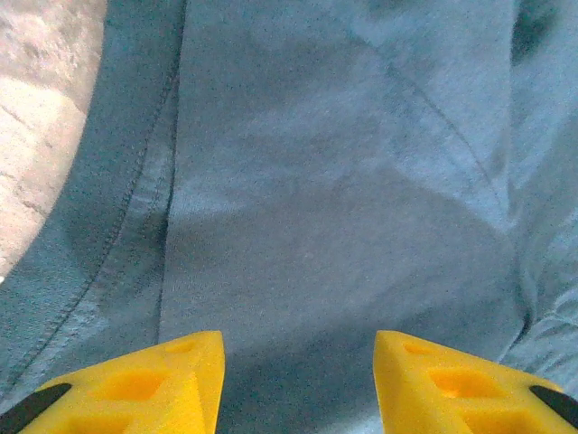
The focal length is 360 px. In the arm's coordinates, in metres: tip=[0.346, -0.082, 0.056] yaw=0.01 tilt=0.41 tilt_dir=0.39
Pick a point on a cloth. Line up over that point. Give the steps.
Cloth: at (305, 176)
Going straight down, the gripper lands at: (257, 284)
Offset right in the picture ~ 0.018 m
Offset up in the picture ~ 0.039 m
Picture right, in the arm's axes = (cos(yaw), sin(yaw)) = (cos(0.01), sin(0.01)) = (1.000, 0.010)
Picture up, in the arm's axes = (-sin(yaw), cos(yaw)) = (-0.010, 1.000)
Move = offset right * picture right + offset up * picture up = 0.018 * (1.000, 0.010) + 0.039 * (-0.010, 1.000) = (0.018, 0.039) m
Goal = tip + move = (0.346, -0.082) + (0.018, 0.039) = (0.364, -0.043) m
Length of the move = sqrt(0.018**2 + 0.039**2) = 0.043 m
Lined up before moving (within 0.02 m)? 0.043 >= 0.02, so no
